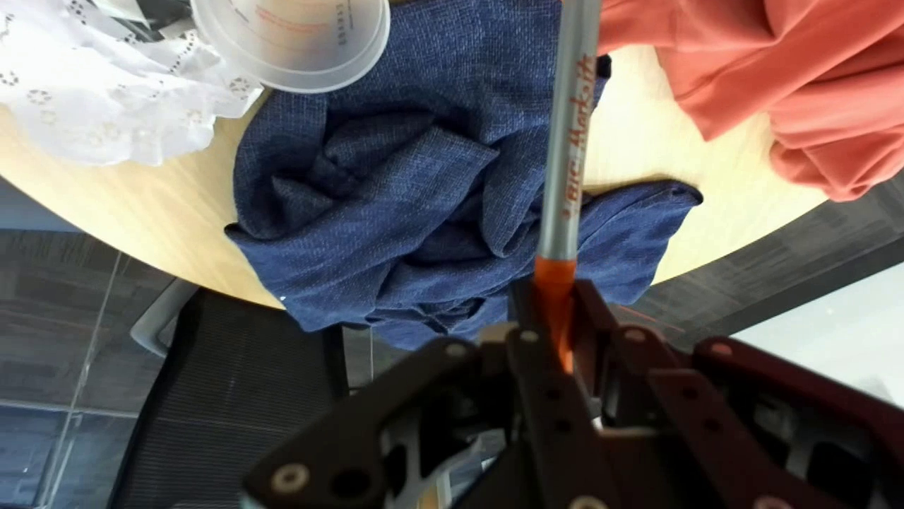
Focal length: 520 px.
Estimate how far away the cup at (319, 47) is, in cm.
27.1
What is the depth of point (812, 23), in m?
0.392
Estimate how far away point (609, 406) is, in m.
0.131
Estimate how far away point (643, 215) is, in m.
0.647
